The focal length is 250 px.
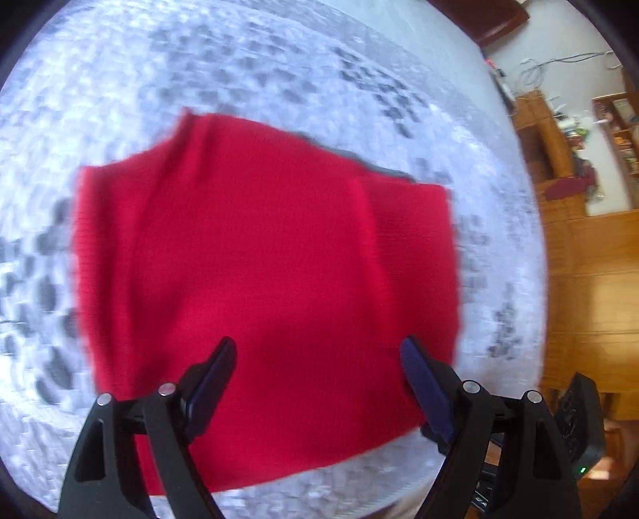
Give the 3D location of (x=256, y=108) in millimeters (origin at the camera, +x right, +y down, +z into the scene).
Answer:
(-59, -156, 192)

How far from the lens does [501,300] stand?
352mm

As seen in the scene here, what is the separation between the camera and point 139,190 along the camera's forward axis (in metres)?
0.129

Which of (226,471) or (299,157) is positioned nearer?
(226,471)

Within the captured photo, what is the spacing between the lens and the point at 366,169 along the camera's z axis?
241 millimetres

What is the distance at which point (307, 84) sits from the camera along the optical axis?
0.227m

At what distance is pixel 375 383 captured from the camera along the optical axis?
0.631 feet

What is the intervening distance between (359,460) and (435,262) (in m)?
0.233

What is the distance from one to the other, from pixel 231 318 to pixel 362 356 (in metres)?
0.109

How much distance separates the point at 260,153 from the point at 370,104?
19.9 cm

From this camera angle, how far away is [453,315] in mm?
271

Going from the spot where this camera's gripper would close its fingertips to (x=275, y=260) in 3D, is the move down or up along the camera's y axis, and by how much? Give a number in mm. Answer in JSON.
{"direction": "up", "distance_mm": 43}

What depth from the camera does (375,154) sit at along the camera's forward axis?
0.846ft

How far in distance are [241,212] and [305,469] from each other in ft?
0.687

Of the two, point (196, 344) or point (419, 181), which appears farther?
point (419, 181)

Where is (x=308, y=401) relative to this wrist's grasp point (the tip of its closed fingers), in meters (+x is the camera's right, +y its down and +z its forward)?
(-0.007, 0.061, 0.033)

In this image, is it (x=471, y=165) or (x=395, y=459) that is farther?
(x=471, y=165)

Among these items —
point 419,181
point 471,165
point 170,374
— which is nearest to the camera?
point 170,374

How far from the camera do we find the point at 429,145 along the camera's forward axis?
318 millimetres

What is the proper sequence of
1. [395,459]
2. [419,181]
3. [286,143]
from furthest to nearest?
1. [419,181]
2. [395,459]
3. [286,143]

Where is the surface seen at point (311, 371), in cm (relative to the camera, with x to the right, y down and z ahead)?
(-0.5, 7.3, 16.9)

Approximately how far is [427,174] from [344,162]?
151 mm

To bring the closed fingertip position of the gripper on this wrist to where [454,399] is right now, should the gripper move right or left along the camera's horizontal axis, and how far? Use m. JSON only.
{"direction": "right", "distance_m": 0.044}

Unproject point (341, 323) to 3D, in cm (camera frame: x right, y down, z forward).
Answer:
(1.8, 4.0, 18.8)

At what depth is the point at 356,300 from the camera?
0.199 meters

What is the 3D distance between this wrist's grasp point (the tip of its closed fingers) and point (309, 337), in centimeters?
4.5

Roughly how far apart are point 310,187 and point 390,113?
0.688 ft
